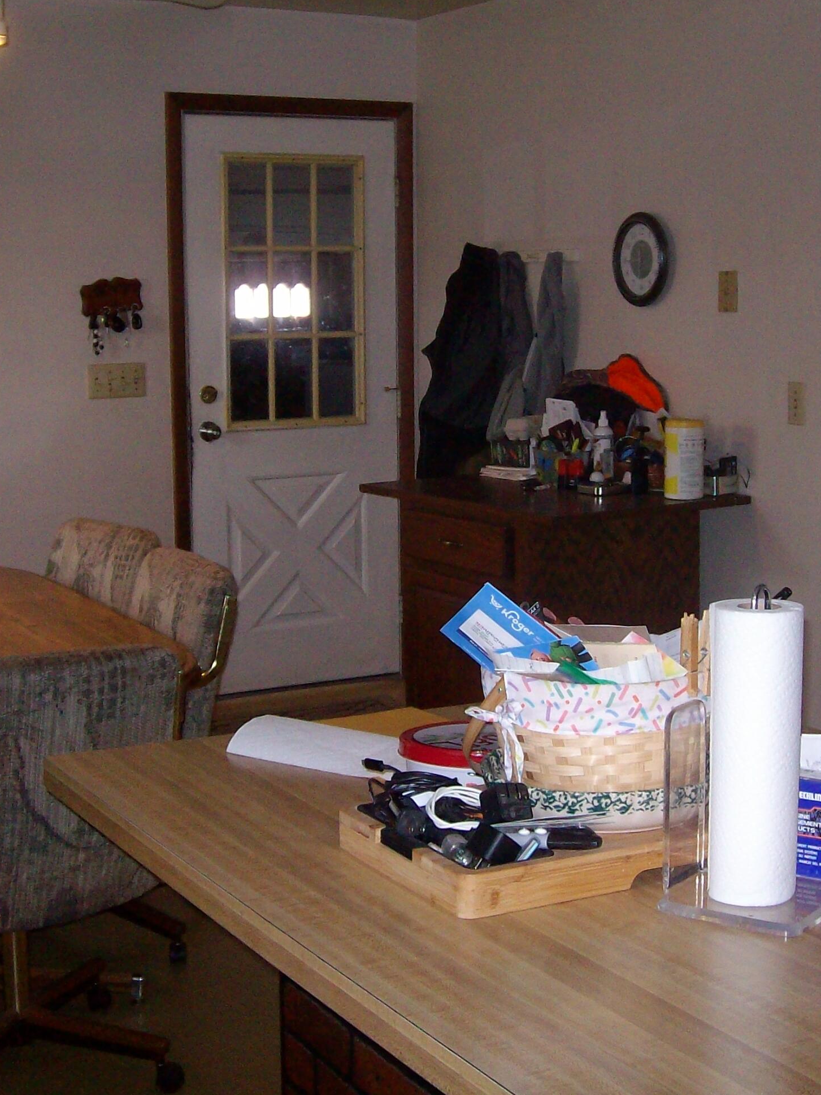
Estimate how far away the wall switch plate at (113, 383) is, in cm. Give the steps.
Edge pixels: (87, 381), (146, 380)
True size ≈ 19.7 cm
Size in pixels = √((146 − 87)² + (381 − 380)²) = 59 px
Focal length ≈ 1710 px
Depth = focal length × true size / size in pixels = 1710 × 19.7 / 59 = 571.0 cm
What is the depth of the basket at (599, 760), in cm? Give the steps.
Edge pixels: (524, 760), (664, 762)
True size ≈ 14.9 cm
Size in pixels = √((664 − 524)² + (762 − 760)²) = 140 px
Depth = focal length × true size / size in pixels = 1710 × 14.9 / 140 = 182.0 cm
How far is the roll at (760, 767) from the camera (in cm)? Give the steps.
Edge pixels: (756, 588), (753, 906)
True size ≈ 30.1 cm
Size in pixels = √((756 − 753)² + (906 − 588)²) = 318 px
Depth = focal length × true size / size in pixels = 1710 × 30.1 / 318 = 161.9 cm
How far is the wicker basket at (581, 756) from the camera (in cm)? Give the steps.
Edge pixels: (525, 759), (664, 761)
True size ≈ 14.9 cm
Size in pixels = √((664 − 525)² + (761 − 759)²) = 139 px
Depth = focal length × true size / size in pixels = 1710 × 14.9 / 139 = 183.3 cm
